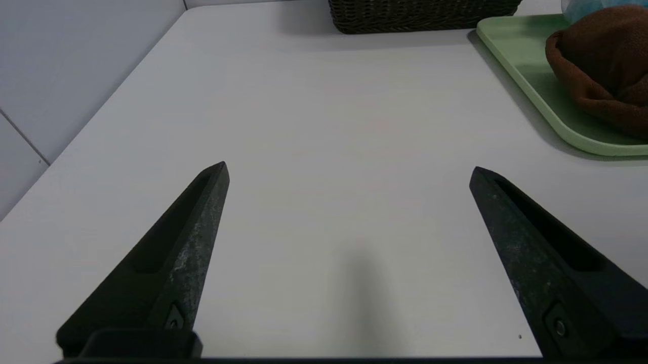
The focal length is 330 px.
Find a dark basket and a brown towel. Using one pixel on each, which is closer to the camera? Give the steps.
Dark basket: at (361, 15), depth ~ 41.4 cm
Brown towel: at (597, 51), depth ~ 26.5 cm
Depths: 26.5 < 41.4
Answer: brown towel
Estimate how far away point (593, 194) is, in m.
0.22
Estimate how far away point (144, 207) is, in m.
0.23
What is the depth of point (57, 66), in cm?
29.1
